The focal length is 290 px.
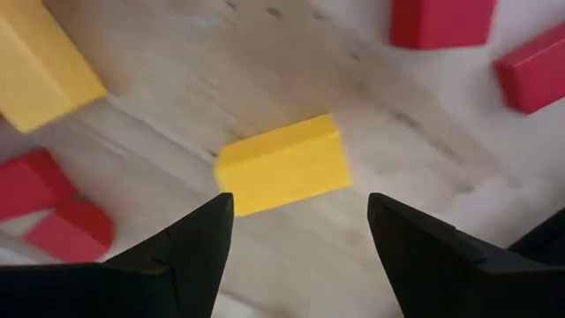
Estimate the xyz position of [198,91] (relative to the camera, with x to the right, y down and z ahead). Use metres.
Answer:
(-0.043, -0.035, 0.149)

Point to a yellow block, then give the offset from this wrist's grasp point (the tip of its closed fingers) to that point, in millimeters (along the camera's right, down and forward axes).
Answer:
(282, 165), offset (-9, -15, 33)

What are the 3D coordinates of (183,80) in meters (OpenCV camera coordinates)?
(-0.050, -0.040, 0.146)

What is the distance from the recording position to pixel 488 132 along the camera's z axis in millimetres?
162

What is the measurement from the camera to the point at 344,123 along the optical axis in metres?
0.16

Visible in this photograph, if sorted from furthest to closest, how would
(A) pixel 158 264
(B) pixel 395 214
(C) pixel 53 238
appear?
(C) pixel 53 238 → (B) pixel 395 214 → (A) pixel 158 264

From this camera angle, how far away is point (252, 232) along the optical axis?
19.2 cm

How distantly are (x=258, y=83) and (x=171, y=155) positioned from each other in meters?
0.07

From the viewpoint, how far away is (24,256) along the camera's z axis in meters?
0.20

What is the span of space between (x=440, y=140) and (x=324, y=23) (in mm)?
94

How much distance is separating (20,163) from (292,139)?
144 millimetres

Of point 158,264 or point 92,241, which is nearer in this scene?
point 158,264

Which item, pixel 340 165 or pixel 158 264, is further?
pixel 340 165

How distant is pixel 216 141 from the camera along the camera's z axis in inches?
6.36

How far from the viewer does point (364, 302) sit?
0.22 m

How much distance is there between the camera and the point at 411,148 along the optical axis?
16.7cm

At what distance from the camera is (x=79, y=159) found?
0.17m

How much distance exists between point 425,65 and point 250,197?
112 millimetres
